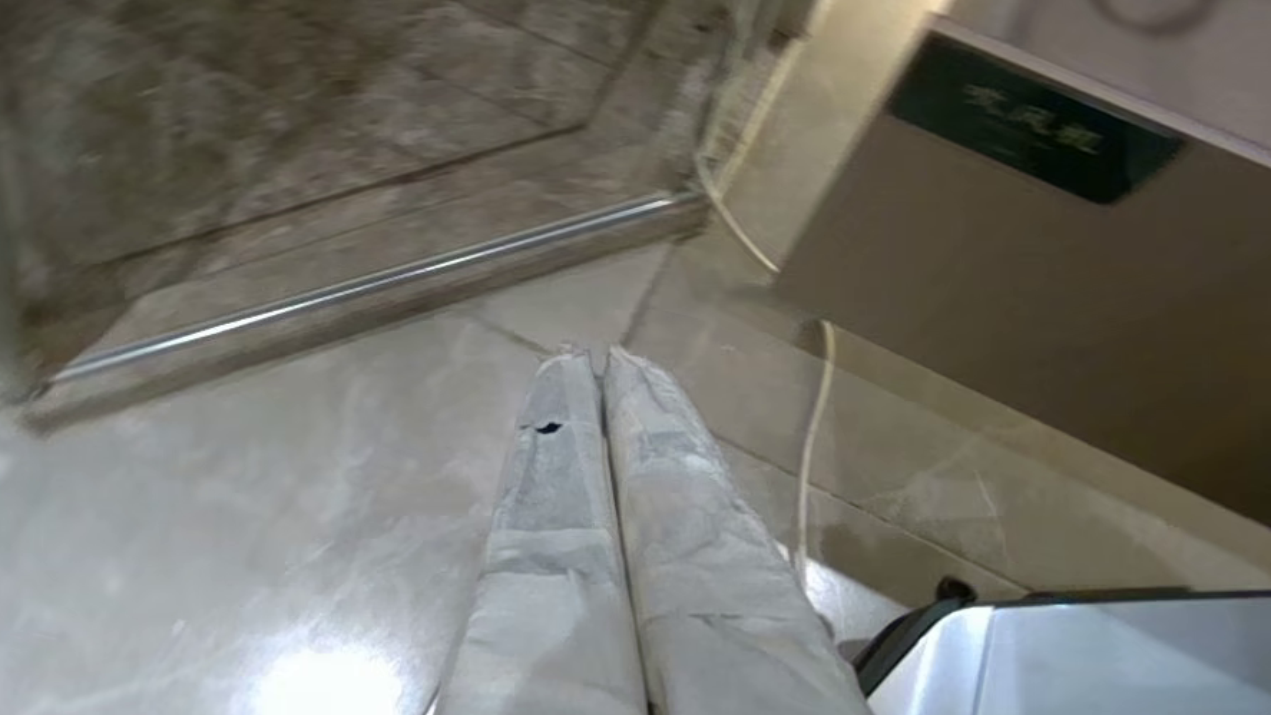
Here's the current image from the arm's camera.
1. If you trim the photo inward from its left edge, which gets cut off first, the dark label at (1030, 136) or the floor tiles at (98, 540)?
the floor tiles
2. Moving the center of a region of interest from the floor tiles at (98, 540) over to the dark label at (1030, 136), is the horizontal move to the left or right?
right
3. Suppose a lens blur is added that grows stronger with distance from the camera. Which of the floor tiles at (98, 540) or the dark label at (1030, 136) would be less blurred?
the dark label
4. If a radar at the camera scanned the scene, which of the floor tiles at (98, 540) or the dark label at (1030, 136) would give the shorter echo delay?
the dark label
